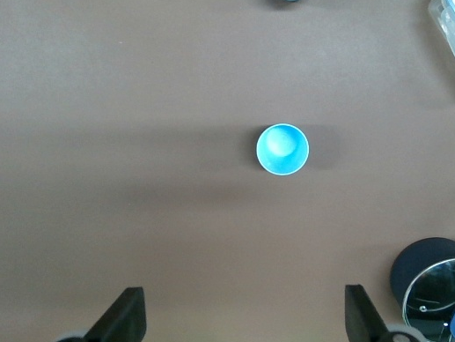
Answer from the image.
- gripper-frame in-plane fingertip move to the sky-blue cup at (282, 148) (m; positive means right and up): 0.037, 0.042
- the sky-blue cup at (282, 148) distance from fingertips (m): 0.419
